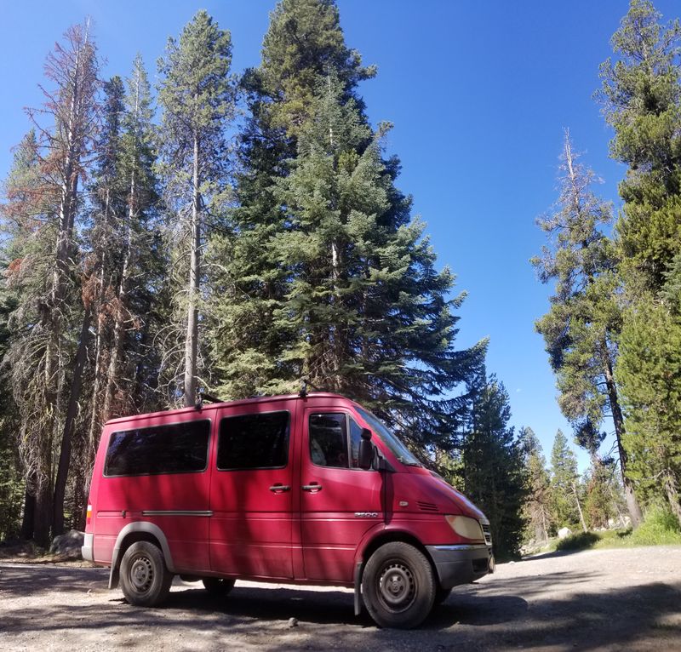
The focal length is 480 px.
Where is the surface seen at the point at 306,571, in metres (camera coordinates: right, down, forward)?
(-0.39, 2.83, 5.51)

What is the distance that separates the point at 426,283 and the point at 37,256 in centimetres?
1582

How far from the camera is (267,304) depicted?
16.7m

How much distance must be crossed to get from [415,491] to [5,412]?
23815mm

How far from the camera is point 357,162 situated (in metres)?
18.2

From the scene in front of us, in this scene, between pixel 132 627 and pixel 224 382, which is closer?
pixel 132 627

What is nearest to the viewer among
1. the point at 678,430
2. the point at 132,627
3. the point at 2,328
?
the point at 132,627

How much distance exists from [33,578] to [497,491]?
68.4 feet

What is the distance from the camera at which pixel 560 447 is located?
240 ft

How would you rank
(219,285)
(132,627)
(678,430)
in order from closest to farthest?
1. (132,627)
2. (678,430)
3. (219,285)

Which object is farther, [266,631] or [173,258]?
[173,258]

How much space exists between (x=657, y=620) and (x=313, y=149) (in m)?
16.3

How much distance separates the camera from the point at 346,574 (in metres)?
5.30

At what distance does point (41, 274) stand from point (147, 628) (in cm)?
1878

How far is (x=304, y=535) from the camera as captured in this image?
18.2 ft

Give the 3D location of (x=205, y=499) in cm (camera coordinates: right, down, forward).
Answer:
(-178, 228, 630)

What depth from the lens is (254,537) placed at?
5.84 meters

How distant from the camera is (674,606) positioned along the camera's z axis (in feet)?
17.0

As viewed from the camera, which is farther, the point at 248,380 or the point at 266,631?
the point at 248,380

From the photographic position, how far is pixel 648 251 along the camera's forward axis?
781 inches

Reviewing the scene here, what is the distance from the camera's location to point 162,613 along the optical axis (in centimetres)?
605

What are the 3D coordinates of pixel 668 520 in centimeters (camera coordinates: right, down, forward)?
(1055, 625, 1537)

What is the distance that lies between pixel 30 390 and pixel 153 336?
5806 millimetres
